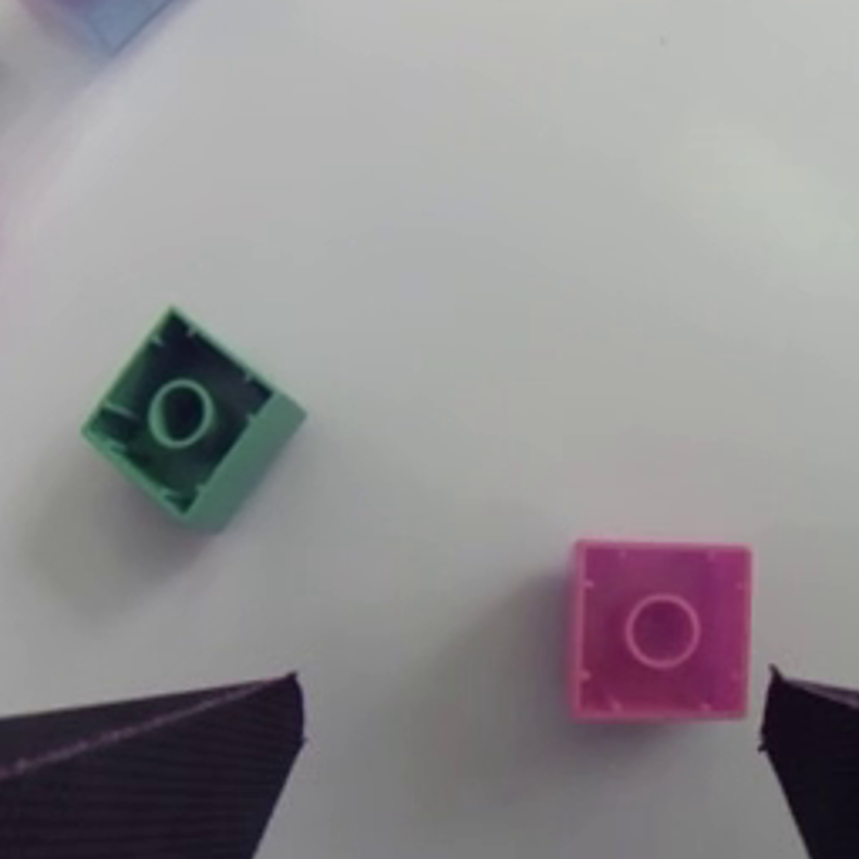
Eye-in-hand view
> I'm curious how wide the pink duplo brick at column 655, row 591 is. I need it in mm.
roughly 30 millimeters
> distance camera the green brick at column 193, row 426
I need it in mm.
roughly 140 millimeters
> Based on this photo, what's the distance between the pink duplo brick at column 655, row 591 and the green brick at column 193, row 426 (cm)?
roughly 9.3 centimeters
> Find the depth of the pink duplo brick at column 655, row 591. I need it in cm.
roughly 12.4 centimeters
